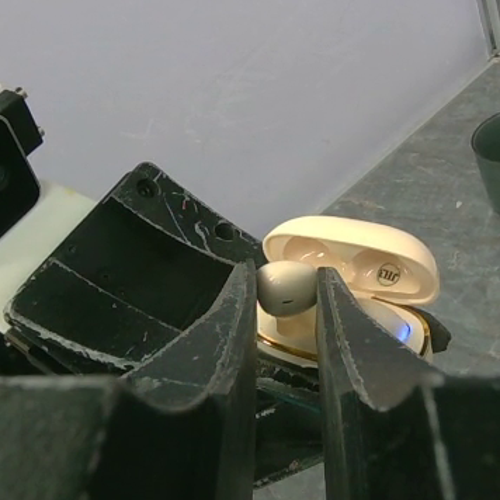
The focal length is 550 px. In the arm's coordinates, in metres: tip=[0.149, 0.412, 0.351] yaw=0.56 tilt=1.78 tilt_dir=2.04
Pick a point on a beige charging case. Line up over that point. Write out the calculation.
Beige charging case: pixel (386, 266)
Going straight down, the gripper lands: below the picture
Gap right in the picture ≈ 0.024 m
Gap up in the picture ≈ 0.005 m
Picture right, in the arm's axes = (cos(yaw), sin(yaw)) = (cos(0.56), sin(0.56)) = (0.847, 0.531)
Picture up, in the arm's axes = (-sin(yaw), cos(yaw)) = (-0.531, 0.847)
Move = gap right * picture right + gap up * picture up = 0.024 * (0.847, 0.531) + 0.005 * (-0.531, 0.847) = (0.018, 0.017) m
Goal = tip + move = (0.149, 0.412) + (0.018, 0.017) = (0.167, 0.429) m
Distance to move = sqrt(0.018^2 + 0.017^2) = 0.025 m
Lined up before the move (within 0.02 m)? 0.025 >= 0.02, so no
